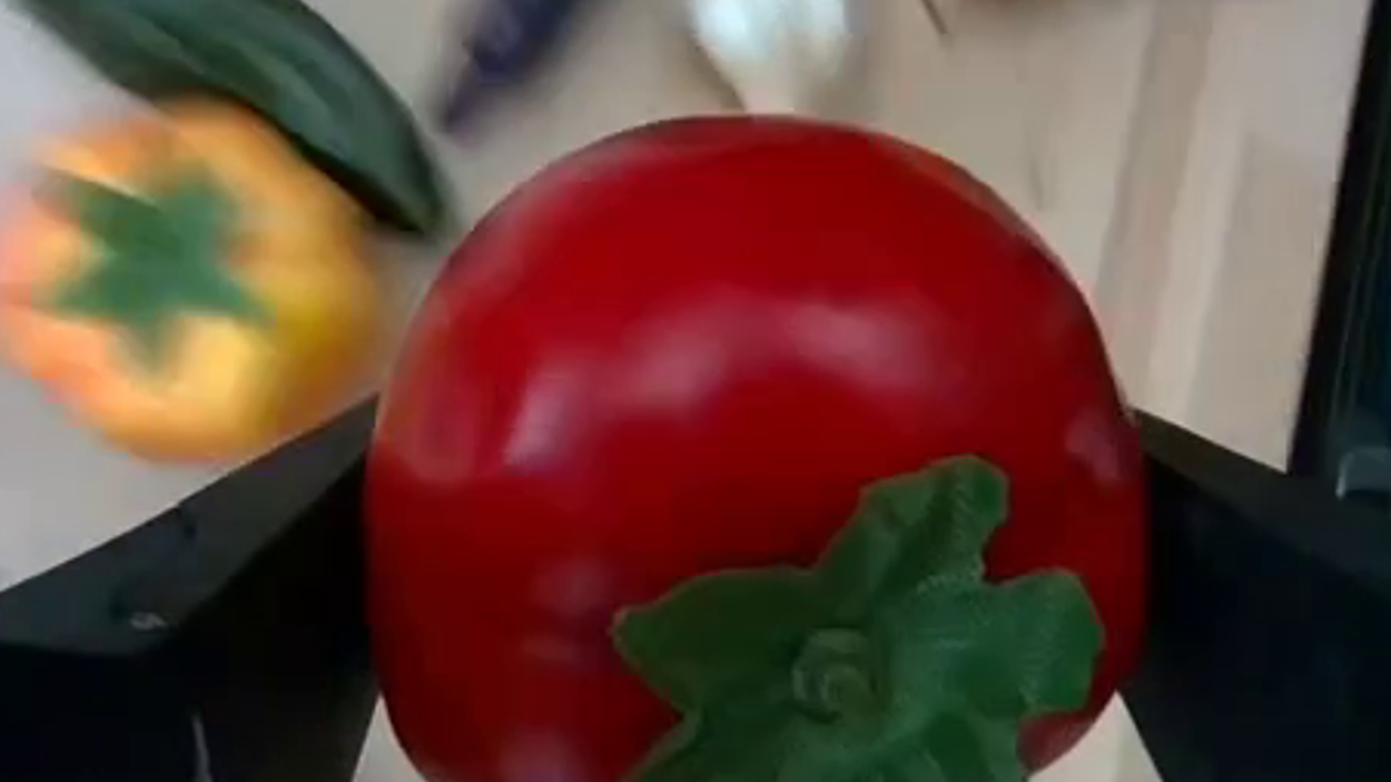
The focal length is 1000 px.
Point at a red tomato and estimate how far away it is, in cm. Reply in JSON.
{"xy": [755, 315], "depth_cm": 7.0}
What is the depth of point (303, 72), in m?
0.252
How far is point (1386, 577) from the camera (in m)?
0.066
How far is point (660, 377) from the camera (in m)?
0.070
